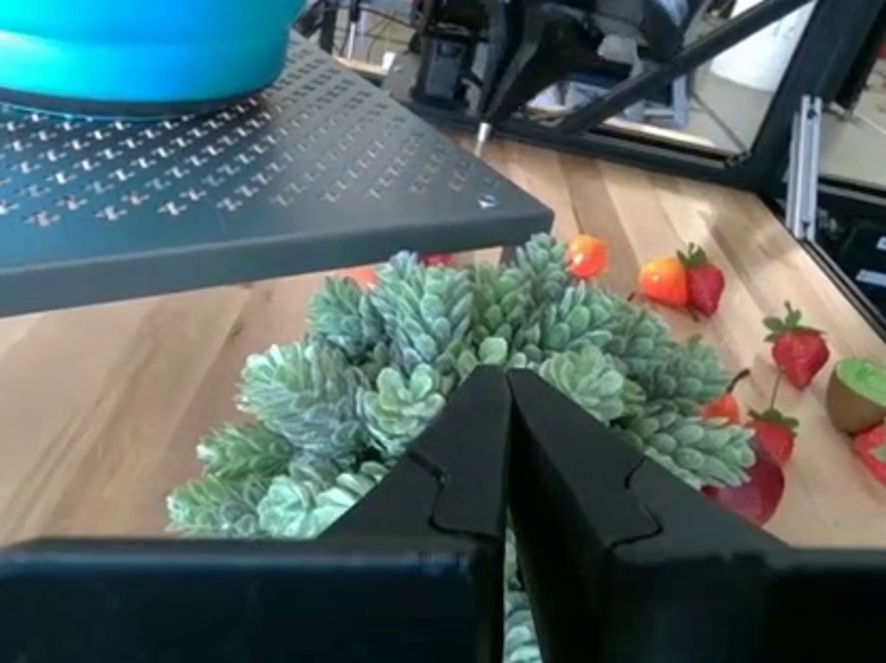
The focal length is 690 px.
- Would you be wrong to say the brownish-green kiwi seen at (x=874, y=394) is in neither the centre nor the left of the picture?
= no
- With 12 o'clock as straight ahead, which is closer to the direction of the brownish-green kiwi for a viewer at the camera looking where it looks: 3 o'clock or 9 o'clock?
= 3 o'clock
